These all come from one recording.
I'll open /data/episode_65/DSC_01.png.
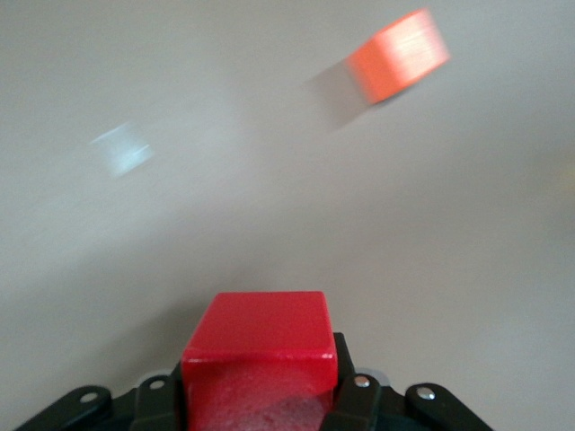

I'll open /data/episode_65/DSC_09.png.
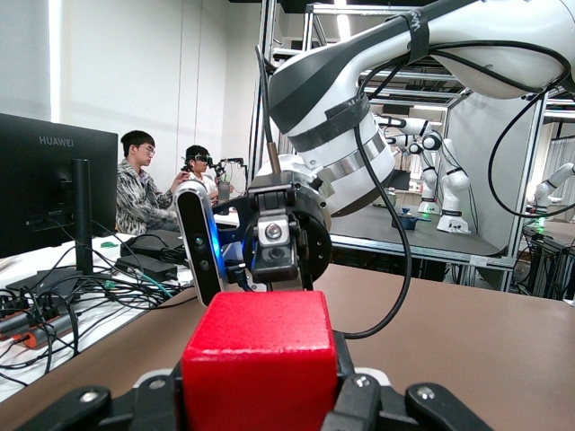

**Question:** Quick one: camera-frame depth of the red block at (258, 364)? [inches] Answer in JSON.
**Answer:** {"result_in": 4.2}

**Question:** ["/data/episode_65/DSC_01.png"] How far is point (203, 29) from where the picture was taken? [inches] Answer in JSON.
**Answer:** {"result_in": 10.5}

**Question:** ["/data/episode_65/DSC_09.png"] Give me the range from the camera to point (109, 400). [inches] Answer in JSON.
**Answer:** {"result_in": 4.4}

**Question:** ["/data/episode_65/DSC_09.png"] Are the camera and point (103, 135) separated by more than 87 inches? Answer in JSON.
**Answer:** {"result": false}

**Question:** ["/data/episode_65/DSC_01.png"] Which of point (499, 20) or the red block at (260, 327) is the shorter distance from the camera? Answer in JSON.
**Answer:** {"result": "red block at (260, 327)"}

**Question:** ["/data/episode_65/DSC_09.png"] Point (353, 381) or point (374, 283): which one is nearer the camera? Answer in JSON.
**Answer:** {"result": "point (353, 381)"}

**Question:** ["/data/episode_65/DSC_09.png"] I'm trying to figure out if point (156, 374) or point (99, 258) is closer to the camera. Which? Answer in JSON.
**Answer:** {"result": "point (156, 374)"}

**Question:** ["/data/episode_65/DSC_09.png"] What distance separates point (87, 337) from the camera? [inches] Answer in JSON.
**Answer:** {"result_in": 26.9}

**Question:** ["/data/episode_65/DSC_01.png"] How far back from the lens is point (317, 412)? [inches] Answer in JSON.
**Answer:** {"result_in": 4.4}

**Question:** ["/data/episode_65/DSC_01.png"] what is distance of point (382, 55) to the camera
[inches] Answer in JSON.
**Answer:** {"result_in": 11.1}

